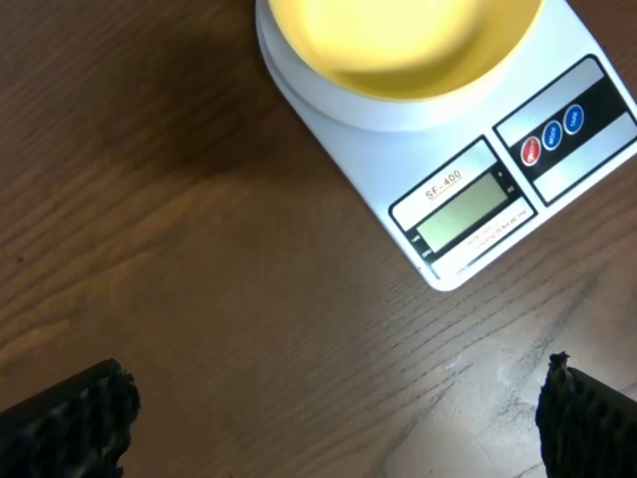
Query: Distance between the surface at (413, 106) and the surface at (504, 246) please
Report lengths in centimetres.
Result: 9.5
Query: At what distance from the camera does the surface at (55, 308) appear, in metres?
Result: 0.287
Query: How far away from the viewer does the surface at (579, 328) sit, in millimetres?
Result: 254
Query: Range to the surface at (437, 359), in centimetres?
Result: 26.4
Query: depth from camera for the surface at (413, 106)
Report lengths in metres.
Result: 0.222
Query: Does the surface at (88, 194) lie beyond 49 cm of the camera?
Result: no
